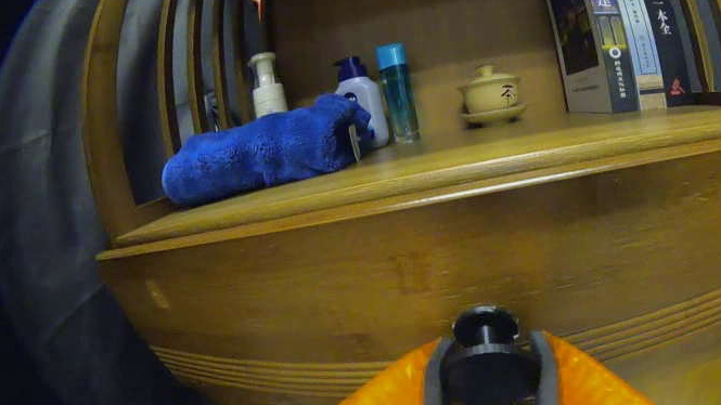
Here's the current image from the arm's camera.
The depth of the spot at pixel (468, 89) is 39.3 centimeters.
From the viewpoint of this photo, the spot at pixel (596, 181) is 12.2 centimeters away.
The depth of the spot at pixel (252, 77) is 46.3 centimeters.
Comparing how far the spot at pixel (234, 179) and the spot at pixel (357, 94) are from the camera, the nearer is the spot at pixel (234, 179).
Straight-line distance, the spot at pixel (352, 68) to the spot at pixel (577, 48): 27.9 centimeters.
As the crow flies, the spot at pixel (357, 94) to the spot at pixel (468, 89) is 13.9 centimeters.
